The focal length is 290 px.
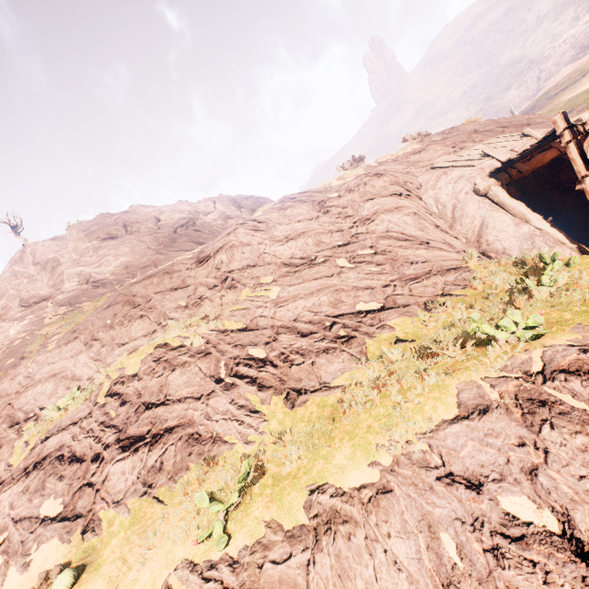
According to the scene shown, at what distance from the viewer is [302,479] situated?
130 inches

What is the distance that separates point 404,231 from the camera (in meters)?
8.82

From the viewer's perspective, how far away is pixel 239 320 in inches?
285

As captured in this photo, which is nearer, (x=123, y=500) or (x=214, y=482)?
(x=214, y=482)

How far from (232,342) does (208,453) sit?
2.44m

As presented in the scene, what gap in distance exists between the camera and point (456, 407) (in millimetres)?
3258

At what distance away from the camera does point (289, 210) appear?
11.5 meters

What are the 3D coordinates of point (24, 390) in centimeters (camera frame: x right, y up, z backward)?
(-888, -316, -968)

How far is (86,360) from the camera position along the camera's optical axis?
381 inches

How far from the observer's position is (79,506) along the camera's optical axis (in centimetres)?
477

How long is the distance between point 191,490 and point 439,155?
46.0ft

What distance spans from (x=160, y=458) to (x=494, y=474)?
4.76m

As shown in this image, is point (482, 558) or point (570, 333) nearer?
point (482, 558)

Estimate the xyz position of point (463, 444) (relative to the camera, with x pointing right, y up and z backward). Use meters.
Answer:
(1.73, -1.54, -3.02)

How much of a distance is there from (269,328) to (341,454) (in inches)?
146

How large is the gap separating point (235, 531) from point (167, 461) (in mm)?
2238

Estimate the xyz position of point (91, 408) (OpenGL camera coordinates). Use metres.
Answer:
(-4.52, -2.53, -6.56)

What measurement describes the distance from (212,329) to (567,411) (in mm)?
6400

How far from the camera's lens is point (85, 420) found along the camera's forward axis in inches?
249

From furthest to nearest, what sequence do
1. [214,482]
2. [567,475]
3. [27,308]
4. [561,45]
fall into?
1. [561,45]
2. [27,308]
3. [214,482]
4. [567,475]

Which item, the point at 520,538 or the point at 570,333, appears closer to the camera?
the point at 520,538

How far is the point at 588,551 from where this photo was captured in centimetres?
228

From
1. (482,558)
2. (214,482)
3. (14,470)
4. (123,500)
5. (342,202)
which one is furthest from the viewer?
(342,202)
